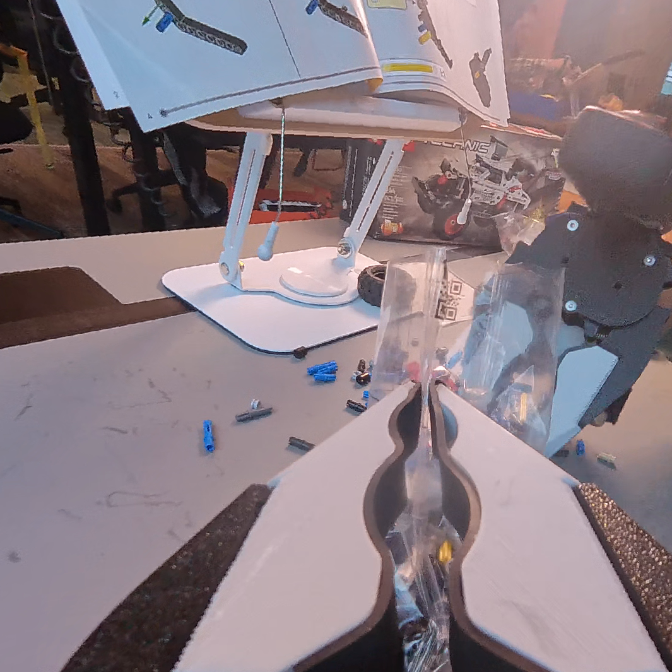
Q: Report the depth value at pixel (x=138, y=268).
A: 20.5 in
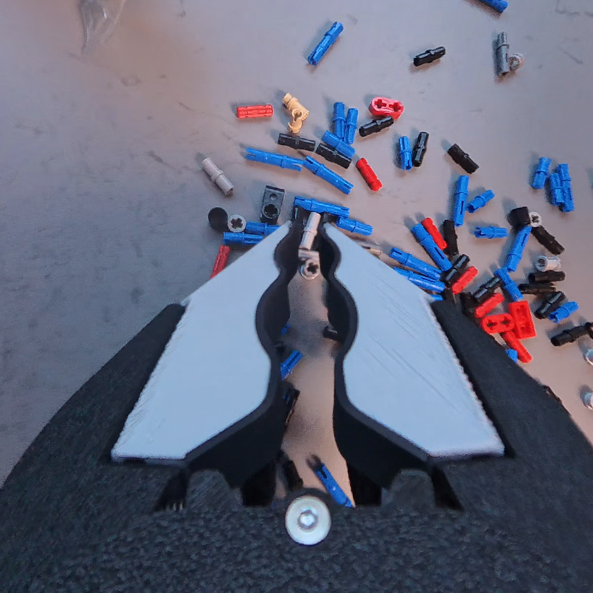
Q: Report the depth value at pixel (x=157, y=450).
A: 2.6 in
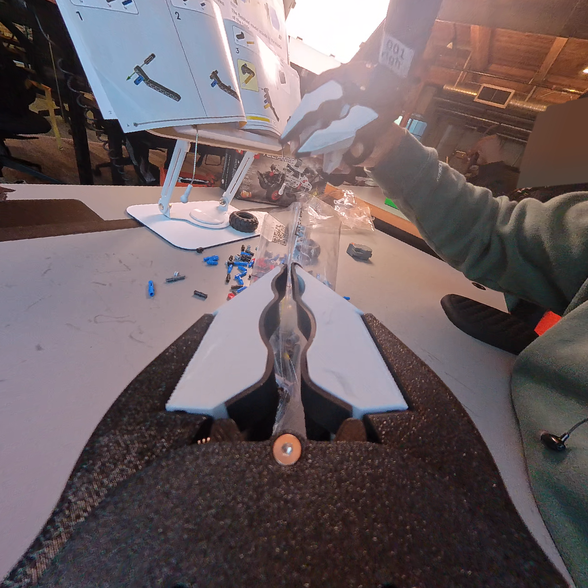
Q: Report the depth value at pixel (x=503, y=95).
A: 187.1 in
